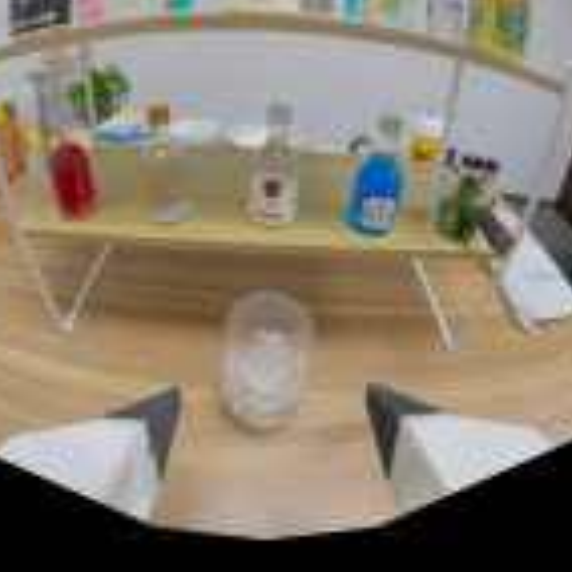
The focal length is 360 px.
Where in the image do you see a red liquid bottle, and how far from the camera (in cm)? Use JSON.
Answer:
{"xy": [70, 167], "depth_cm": 23.9}

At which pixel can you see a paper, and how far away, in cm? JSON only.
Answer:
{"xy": [533, 292], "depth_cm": 46.0}

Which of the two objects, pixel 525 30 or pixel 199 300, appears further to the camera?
pixel 199 300

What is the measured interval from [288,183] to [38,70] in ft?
4.636

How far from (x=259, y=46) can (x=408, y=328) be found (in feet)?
5.920

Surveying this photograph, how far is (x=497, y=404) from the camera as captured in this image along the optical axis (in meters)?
0.344

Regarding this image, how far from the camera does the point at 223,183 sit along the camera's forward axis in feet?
1.122

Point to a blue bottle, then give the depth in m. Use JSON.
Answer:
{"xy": [376, 191], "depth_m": 0.263}

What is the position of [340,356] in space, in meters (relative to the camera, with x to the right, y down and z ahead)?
(0.062, 0.082, 0.394)

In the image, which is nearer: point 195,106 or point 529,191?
point 195,106

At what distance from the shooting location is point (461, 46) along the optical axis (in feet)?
0.543

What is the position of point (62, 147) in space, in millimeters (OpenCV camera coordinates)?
(-187, -109, 234)

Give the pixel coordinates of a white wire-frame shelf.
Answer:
[247, 231]

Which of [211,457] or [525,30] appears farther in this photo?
[211,457]

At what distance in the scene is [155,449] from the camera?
4.25 inches

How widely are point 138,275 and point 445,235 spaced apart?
1.255 ft

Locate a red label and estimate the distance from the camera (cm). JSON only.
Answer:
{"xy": [275, 175], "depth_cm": 25.2}

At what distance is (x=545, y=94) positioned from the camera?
1723mm

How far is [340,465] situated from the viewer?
0.300m

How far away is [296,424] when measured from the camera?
0.329 metres

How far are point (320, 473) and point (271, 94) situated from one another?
196.1 cm

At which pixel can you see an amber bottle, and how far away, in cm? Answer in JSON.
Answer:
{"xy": [167, 175], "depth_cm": 24.8}

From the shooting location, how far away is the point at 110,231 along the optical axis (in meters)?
0.268
